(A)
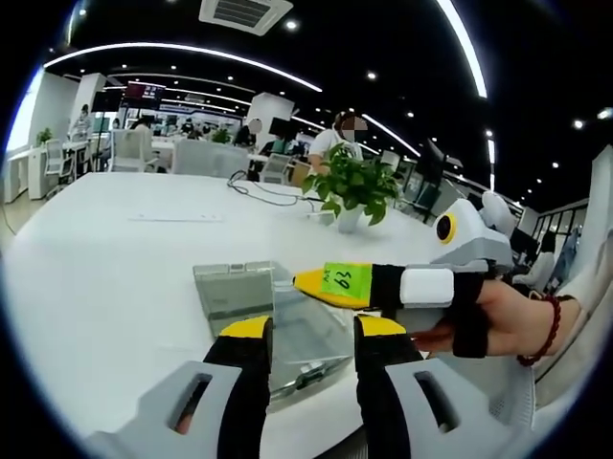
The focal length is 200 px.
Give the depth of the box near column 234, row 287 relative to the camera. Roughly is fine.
0.29 m
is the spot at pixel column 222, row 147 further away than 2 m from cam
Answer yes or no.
no
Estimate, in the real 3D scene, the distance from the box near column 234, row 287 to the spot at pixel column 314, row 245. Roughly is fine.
0.33 m
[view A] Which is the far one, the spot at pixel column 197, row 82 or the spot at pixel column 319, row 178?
the spot at pixel column 197, row 82
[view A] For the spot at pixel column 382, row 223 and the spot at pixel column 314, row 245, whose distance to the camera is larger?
the spot at pixel column 382, row 223
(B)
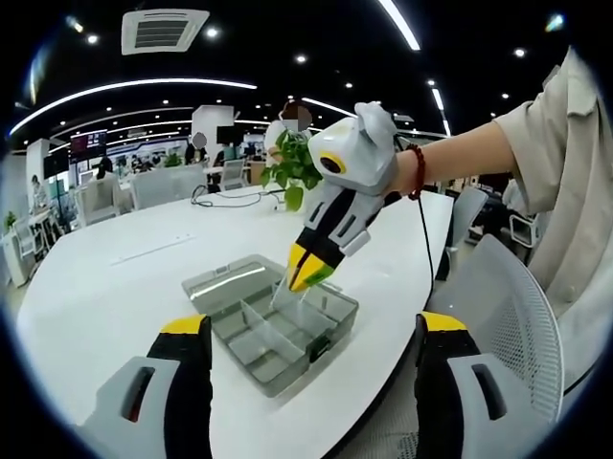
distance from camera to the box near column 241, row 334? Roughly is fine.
0.23 m
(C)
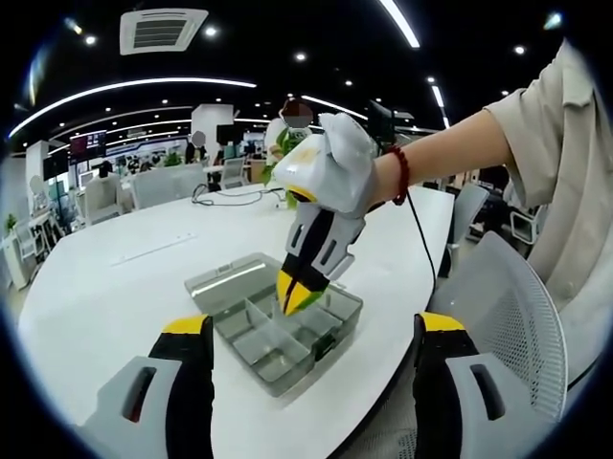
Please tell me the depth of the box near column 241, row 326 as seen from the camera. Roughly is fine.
0.24 m
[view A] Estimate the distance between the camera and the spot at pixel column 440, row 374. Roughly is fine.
0.05 m
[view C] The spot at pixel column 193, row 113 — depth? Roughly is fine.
4.23 m
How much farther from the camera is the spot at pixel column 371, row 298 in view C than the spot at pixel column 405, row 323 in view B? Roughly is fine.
0.05 m
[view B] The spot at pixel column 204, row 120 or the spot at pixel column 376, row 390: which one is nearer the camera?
the spot at pixel column 376, row 390
